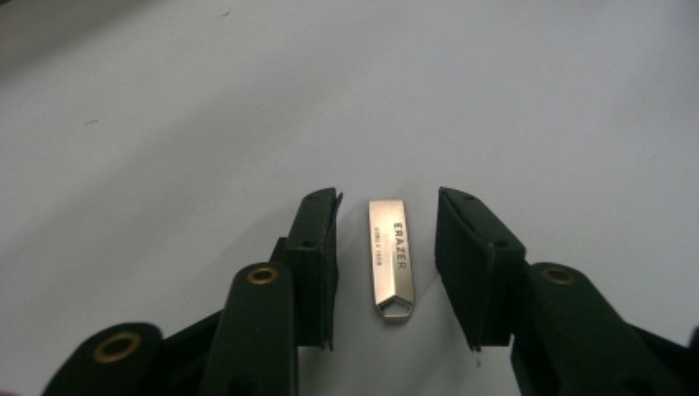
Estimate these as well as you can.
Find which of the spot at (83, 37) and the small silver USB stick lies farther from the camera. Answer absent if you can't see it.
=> the spot at (83, 37)
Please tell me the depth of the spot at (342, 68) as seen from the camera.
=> about 152 mm
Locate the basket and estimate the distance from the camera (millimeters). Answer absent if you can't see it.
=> absent
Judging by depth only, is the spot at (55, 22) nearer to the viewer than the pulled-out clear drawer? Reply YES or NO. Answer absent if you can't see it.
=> absent
